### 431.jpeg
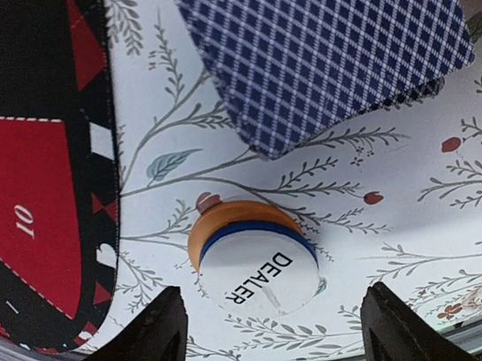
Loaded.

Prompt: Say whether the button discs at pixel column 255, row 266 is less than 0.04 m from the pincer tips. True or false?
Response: true

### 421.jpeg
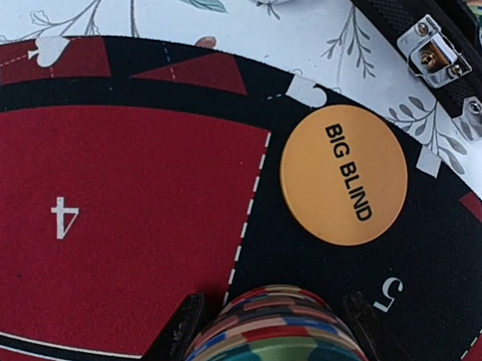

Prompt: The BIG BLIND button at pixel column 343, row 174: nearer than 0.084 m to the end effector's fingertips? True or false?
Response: true

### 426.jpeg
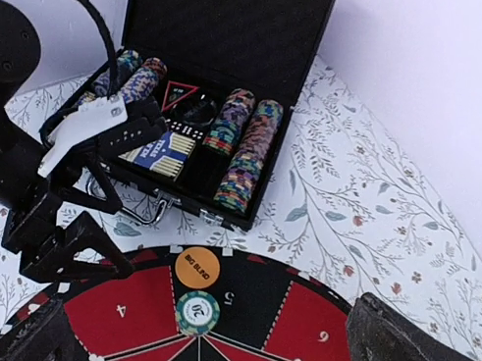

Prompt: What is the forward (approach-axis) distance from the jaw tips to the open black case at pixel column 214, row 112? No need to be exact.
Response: Estimated 0.39 m.

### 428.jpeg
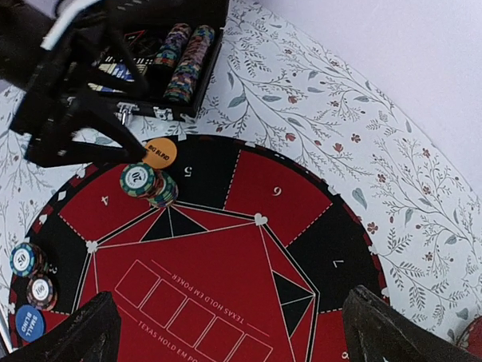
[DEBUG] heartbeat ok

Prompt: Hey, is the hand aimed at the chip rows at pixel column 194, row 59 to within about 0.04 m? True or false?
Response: false

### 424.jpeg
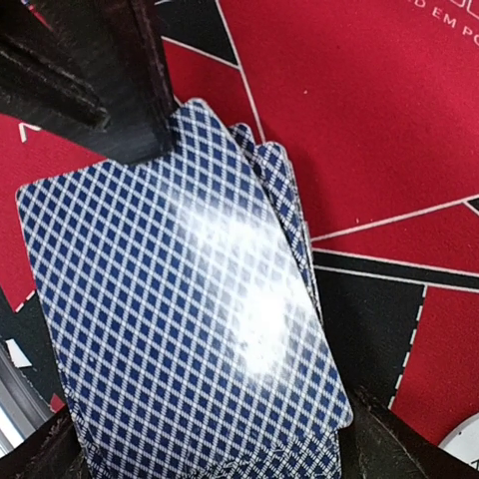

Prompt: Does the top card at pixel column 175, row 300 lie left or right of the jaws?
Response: Left, I think.

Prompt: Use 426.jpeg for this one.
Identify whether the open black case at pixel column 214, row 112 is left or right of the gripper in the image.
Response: Easy: right.

